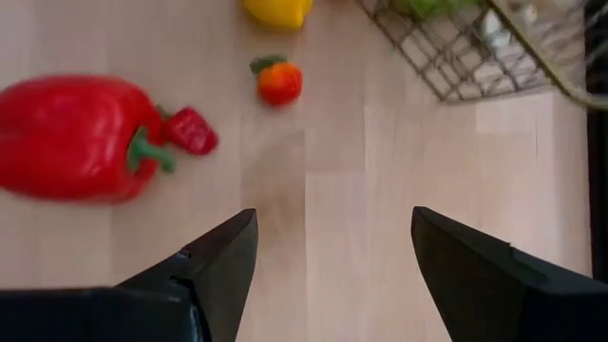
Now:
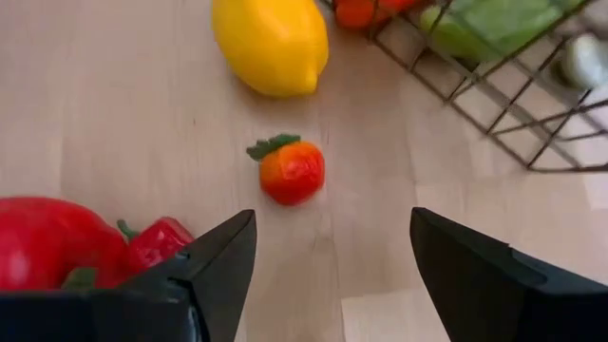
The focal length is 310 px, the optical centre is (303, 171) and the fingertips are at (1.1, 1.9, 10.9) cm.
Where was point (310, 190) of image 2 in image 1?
[291, 98]
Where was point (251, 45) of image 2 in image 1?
out of view
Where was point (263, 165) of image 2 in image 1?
[260, 76]
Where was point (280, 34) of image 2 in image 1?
out of view
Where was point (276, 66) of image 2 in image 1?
[275, 3]
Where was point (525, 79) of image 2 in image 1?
[456, 32]
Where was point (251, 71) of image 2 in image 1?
[255, 4]
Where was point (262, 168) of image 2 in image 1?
[259, 78]
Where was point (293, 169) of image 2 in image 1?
[281, 81]
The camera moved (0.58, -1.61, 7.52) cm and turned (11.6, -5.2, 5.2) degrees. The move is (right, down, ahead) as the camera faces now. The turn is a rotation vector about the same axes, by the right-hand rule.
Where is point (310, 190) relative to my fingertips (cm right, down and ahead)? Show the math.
Match in image 1: (291, 98)
Lens distortion: small
Corrected for the turn = (291, 98) rotated by (-11.6, 5.2, -5.2) degrees = (316, 162)
Shift in y = 162 - 190 = -28 px
Pixels from centre = 162 - 171 = -9 px
Depth = (focal length * move down - pixels from centre * move ahead) / shift = (310 * (-1.61) - (-9) * 7.52) / (-28) = (-499.1 - (-67.68)) / (-28) = -431.42 / (-28) = 15.4 cm
Right of the camera = (x - centre x) * depth / focal length = (310 - 303) * 15.4 / 310 = 0.3 cm
Down from the camera = (y - centre y) * depth / focal length = (190 - 171) * 15.4 / 310 = 0.9 cm
From the fingertips = (right, down, depth) - fingertips = (0.3, 0.9, 15.4) - (1.1, 1.9, 10.9) = (-0.8, -1.0, 4.5) cm
Between the fingers? no
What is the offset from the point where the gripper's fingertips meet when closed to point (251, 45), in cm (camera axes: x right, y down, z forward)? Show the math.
Match in image 1: out of view, so can't triangulate
Depth by eye ~ 14.4 cm
Right of the camera = (x - centre x) * depth / focal length = (251 - 303) * 14.4 / 310 = -2.4 cm
Down from the camera = (y - centre y) * depth / focal length = (45 - 171) * 14.4 / 310 = -5.9 cm
From the fingertips = (right, down, depth) - fingertips = (-2.4, -5.9, 14.4) - (1.1, 1.9, 10.9) = (-3.5, -7.8, 3.5) cm
Between the fingers? no
